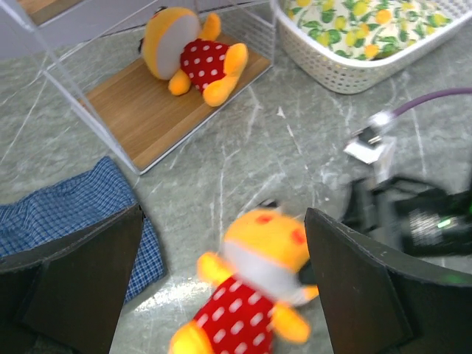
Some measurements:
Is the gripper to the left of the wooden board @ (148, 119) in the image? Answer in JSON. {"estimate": false}
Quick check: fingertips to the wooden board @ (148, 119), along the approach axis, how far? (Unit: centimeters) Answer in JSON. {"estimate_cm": 28.2}
